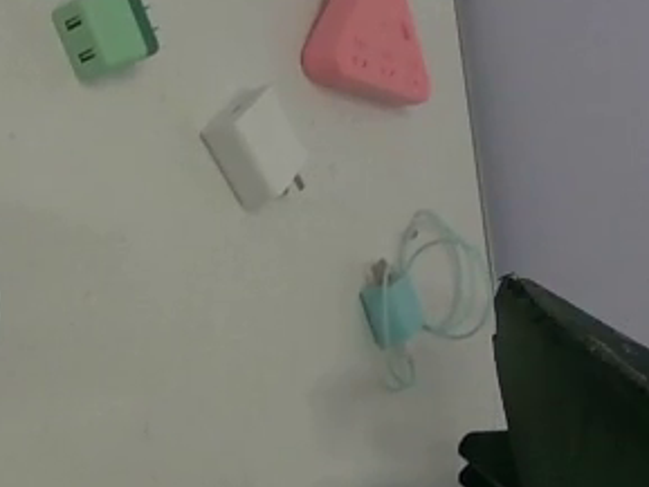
Find the difference in distance from the camera, the spot at pixel [636, 30] versus the spot at pixel [371, 274]. Reply in plain English.
Approximately 22.3 centimetres.

Answer this for the image: the spot at pixel [430, 279] closer to the camera than the spot at pixel [37, 481]?
Nope.

Tell me if the spot at pixel [79, 405] is beyond 70 centimetres from the camera.
Nope.

From this vantage point, how far off is the spot at pixel [443, 449]? Reply in plain English.
I'd say 72.0 centimetres.

